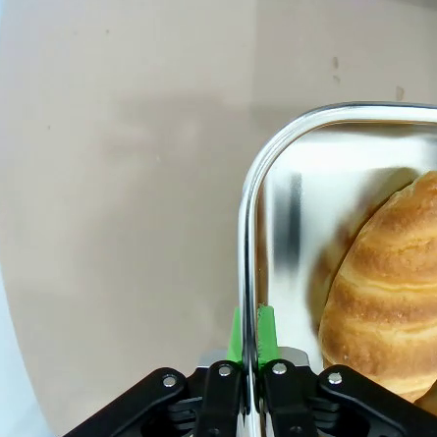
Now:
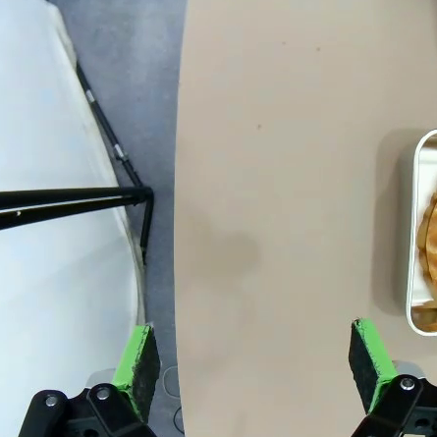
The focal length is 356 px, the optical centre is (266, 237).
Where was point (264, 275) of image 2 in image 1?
[68, 282]
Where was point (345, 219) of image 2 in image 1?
[137, 224]
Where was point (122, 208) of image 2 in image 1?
hidden
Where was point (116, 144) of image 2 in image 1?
hidden
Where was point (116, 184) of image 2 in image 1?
hidden
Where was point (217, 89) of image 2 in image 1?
[16, 95]
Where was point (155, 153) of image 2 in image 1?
hidden
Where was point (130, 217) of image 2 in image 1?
hidden
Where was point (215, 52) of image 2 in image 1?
[16, 56]
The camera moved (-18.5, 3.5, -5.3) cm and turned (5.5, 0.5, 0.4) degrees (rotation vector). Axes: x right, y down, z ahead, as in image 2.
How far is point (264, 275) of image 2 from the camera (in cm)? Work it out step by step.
Match in image 1: (68, 282)
Lens distortion: too large to triangulate
Estimated depth ~ 34.1 cm
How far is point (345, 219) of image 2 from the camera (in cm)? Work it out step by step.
Match in image 1: (137, 224)
Lens distortion: too large to triangulate
Estimated depth ~ 33.4 cm
